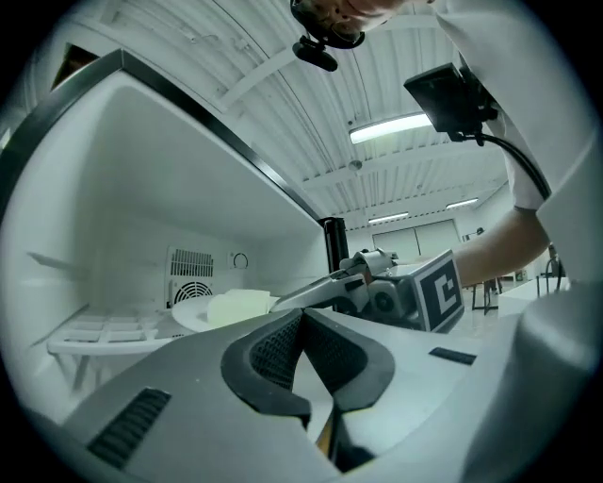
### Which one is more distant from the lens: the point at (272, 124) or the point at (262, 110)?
The point at (272, 124)

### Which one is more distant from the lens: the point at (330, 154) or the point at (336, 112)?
The point at (330, 154)

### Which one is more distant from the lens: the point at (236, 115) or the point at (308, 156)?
The point at (308, 156)

